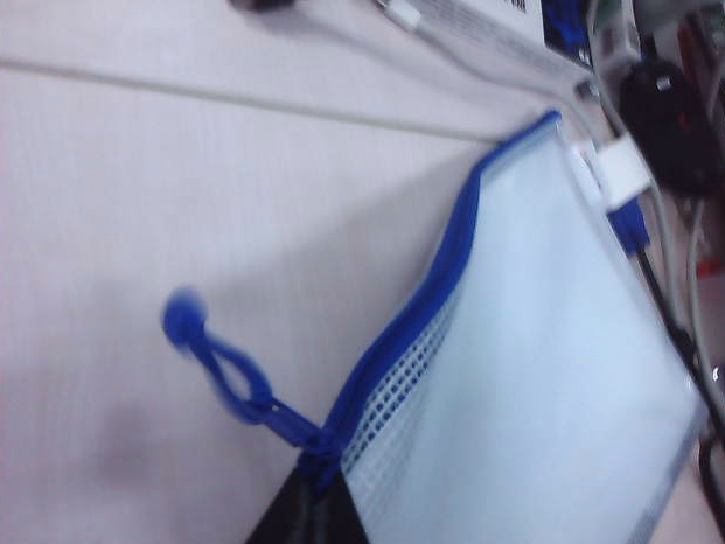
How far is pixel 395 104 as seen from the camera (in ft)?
0.896

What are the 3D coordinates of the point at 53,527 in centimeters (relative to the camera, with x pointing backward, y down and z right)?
(-15.6, 7.4, -9.0)

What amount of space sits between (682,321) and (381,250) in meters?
0.263

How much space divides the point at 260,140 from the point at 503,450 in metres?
0.183

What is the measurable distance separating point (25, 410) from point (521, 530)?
0.214m

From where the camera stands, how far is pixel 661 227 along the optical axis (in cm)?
39.1

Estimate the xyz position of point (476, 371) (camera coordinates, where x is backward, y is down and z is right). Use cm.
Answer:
(-26.0, 4.9, 5.6)

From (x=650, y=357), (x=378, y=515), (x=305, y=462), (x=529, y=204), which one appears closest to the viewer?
(x=305, y=462)

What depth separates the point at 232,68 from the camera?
22.4 centimetres

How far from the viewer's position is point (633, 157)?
0.374 m

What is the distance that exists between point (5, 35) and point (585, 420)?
317 mm

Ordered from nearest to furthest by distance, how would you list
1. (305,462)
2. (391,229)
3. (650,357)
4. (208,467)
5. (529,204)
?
(305,462) < (208,467) < (391,229) < (529,204) < (650,357)

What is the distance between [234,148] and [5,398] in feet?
0.385

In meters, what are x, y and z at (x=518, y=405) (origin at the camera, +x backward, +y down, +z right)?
(-0.271, 0.068, 0.080)

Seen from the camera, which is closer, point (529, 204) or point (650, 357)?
point (529, 204)

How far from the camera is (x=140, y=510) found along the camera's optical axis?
0.170 metres

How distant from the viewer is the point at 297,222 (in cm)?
22.5

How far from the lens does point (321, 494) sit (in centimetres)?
8.7

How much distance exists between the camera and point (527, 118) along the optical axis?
337mm

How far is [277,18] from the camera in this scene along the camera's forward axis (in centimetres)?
24.3

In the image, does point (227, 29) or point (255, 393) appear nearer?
point (255, 393)

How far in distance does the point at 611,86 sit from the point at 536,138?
0.113 m

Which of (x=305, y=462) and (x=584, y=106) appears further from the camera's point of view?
(x=584, y=106)
